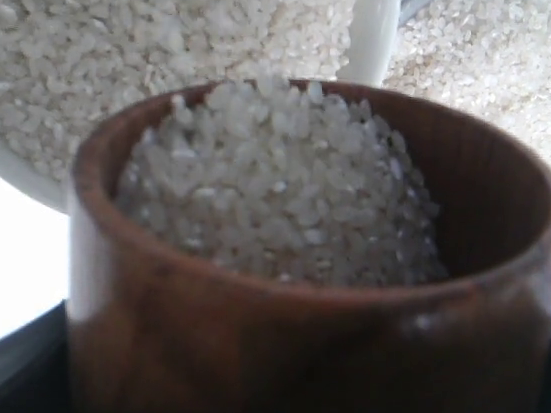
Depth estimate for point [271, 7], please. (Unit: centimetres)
14.2
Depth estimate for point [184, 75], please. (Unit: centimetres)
13.7
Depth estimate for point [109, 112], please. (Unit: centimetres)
12.9
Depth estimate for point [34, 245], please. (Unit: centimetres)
18.4
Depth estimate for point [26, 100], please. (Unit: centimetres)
11.8
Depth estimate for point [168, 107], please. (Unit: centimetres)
9.6
